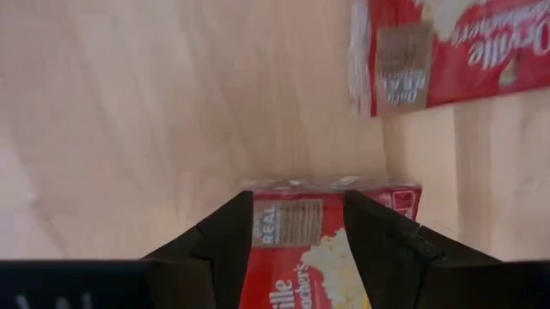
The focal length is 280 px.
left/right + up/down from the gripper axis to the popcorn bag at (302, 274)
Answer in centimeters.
Right: 0.4 centimeters and down: 5.7 centimeters
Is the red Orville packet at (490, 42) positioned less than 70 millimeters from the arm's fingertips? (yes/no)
No
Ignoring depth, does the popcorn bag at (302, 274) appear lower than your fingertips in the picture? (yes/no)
Yes
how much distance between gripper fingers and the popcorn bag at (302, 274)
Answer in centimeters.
6.2 centimeters
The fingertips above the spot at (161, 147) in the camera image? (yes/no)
No
